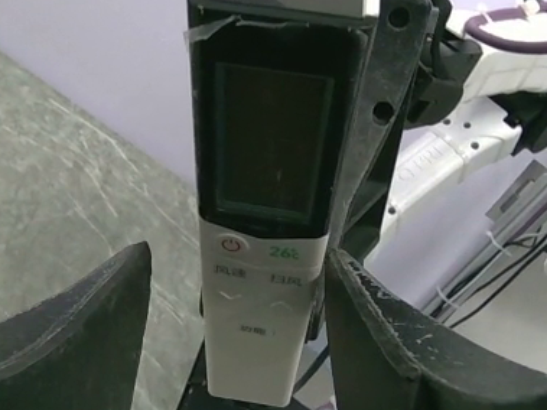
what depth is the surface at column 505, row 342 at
929 mm
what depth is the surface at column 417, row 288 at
857 mm
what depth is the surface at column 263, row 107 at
97 mm
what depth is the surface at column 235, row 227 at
121 mm
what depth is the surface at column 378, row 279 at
859 mm
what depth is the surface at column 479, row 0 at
703 mm
